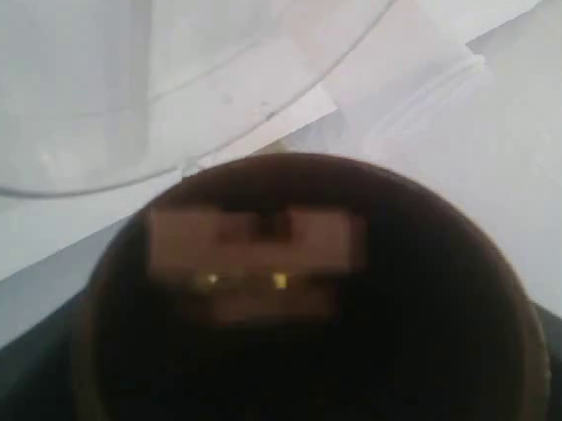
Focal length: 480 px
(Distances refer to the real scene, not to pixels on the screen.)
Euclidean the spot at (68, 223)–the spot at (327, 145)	42.7 centimeters.
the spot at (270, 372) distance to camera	7.5 centimeters.
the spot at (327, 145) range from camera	78.7 centimeters.
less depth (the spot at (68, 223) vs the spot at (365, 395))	The spot at (365, 395).
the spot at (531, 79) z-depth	90.9 centimeters.
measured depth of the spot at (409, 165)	80.9 centimeters.
